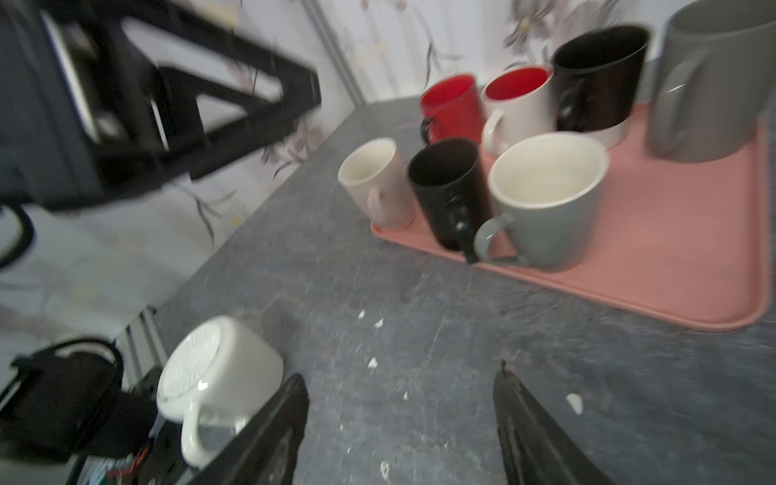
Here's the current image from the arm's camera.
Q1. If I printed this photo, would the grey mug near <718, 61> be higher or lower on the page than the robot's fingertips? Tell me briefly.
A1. The grey mug near <718, 61> is higher in the photo.

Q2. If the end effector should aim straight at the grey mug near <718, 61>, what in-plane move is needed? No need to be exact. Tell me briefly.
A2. 10 inches right and 4 inches up, then it's aligned.

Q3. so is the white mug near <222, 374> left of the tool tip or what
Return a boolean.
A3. true

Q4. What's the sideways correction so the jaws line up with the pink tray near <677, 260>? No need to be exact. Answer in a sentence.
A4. I'd say 9 inches right.

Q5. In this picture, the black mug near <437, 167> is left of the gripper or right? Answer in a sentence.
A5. I'm going with right.

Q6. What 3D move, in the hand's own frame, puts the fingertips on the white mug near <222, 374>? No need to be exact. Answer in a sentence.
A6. The hand-frame displacement from the fingertips to the white mug near <222, 374> is 6 inches left, 5 inches down and 4 inches forward.

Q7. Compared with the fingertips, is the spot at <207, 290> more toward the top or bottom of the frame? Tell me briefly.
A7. The spot at <207, 290> is nearer the top of the frame than the fingertips.

